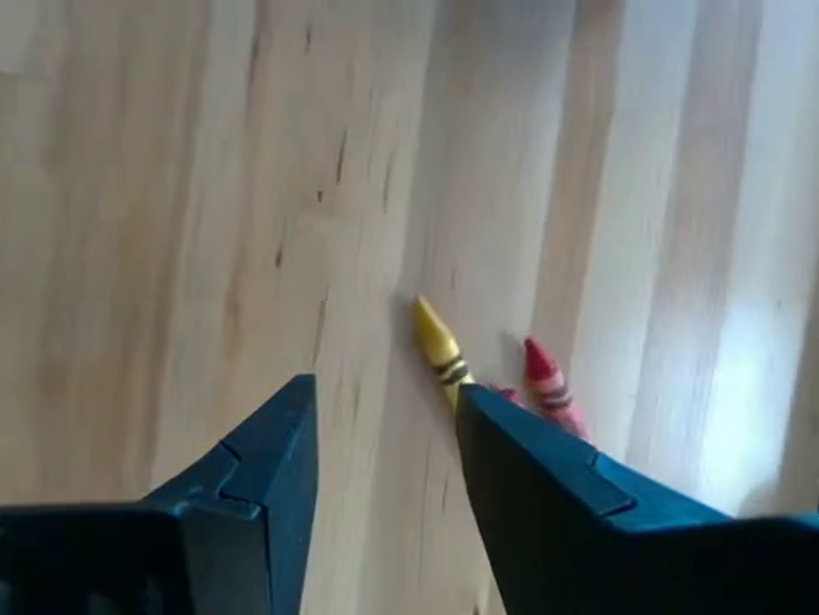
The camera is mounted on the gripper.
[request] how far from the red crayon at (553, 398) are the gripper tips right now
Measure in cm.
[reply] roughly 7.6 cm
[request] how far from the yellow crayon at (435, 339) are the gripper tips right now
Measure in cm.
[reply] roughly 4.6 cm
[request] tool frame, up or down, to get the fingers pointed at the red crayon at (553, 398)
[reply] down
